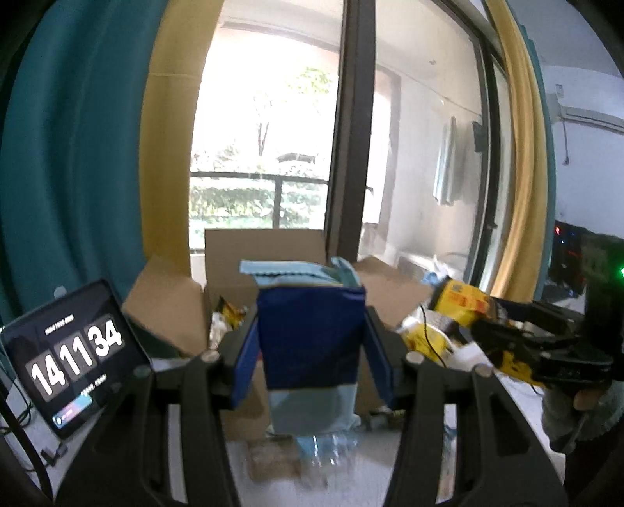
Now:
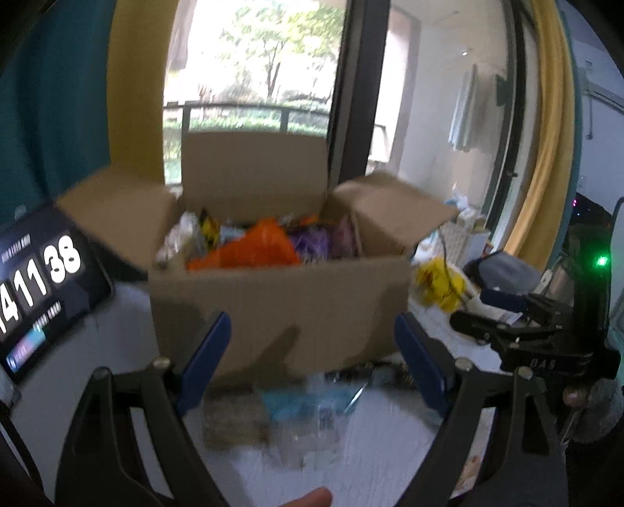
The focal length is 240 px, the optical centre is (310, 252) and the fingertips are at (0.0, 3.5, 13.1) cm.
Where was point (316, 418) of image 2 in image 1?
[334, 451]
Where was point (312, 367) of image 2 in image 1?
[327, 419]
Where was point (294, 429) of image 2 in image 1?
[319, 459]
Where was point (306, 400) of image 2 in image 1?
[327, 439]
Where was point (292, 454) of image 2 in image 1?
[318, 478]
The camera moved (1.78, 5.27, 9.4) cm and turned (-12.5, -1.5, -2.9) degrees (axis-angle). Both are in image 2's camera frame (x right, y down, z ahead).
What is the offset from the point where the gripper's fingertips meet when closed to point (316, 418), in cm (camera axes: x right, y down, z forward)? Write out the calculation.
Match in image 1: (334, 451)
Lens distortion: too large to triangulate
Depth by eye ≈ 14.3 cm
Right of the camera ≈ 0.4 cm
Down from the camera ≈ 12.0 cm
From the fingertips = (right, down, depth) - fingertips = (0.4, 12.0, 14.3) - (0.0, 3.5, 13.1) = (0.4, 8.5, 1.2) cm
Would closing now pinch that exact spot? no
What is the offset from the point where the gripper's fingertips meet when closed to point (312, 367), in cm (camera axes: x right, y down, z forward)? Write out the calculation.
Match in image 1: (327, 419)
Lens distortion: too large to triangulate
Depth by eye ≈ 21.8 cm
Right of the camera ≈ 0.3 cm
Down from the camera ≈ 11.4 cm
From the fingertips = (right, down, depth) - fingertips = (0.3, 11.4, 21.8) - (0.0, 3.5, 13.1) = (0.3, 7.9, 8.7) cm
Would closing now pinch that exact spot? no
